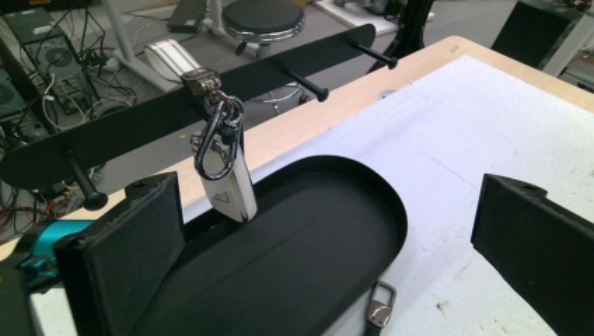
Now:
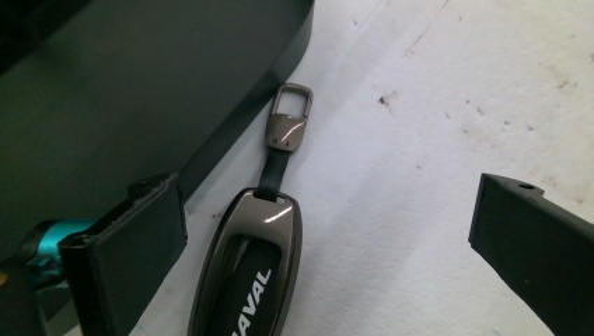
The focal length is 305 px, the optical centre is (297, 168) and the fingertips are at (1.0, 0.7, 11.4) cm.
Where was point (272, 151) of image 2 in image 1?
[370, 324]
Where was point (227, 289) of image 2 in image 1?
out of view
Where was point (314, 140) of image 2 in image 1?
[395, 323]
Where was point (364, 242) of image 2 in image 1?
out of view
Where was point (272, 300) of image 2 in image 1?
out of view
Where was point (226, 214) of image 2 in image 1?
out of view
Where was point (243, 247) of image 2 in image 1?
out of view
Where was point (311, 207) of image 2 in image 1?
out of view
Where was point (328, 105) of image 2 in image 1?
[404, 301]
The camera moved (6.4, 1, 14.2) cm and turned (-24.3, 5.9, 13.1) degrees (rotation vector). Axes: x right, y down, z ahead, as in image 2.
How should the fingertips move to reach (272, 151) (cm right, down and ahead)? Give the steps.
In image 1: (370, 324)
Lens distortion: small
Without the rotation = (370, 324) rotated by (24.3, -5.9, -13.1) degrees = (347, 168)
Disparity in x = 347 - 272 = 75 px
Pixels from centre = 347 - 297 = 50 px
Depth = (focal length * move right - pixels from centre * move ahead) / disparity = (305 * 6.4 - 50 * 14.2) / 75 = (1952 - 710) / 75 = 1242 / 75 = 16.6 cm
Right of the camera = (x - centre x) * depth / focal length = (272 - 297) * 16.6 / 305 = -1.4 cm
Down from the camera = (y - centre y) * depth / focal length = (151 - 168) * 16.6 / 305 = -0.9 cm
From the fingertips = (right, down, depth) - fingertips = (-1.4, -0.9, 16.6) - (1.0, 0.7, 11.4) = (-2.4, -1.6, 5.2) cm
Between the fingers? no
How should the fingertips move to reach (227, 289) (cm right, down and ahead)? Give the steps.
In image 1: out of view, so can't triangulate
Depth by eye: about 13.6 cm
Right of the camera = (x - centre x) * depth / focal length = (227 - 297) * 13.6 / 305 = -3.1 cm
Down from the camera = (y - centre y) * depth / focal length = (289 - 168) * 13.6 / 305 = 5.4 cm
From the fingertips = (right, down, depth) - fingertips = (-3.1, 5.4, 13.6) - (1.0, 0.7, 11.4) = (-4.1, 4.7, 2.2) cm
Between the fingers? no
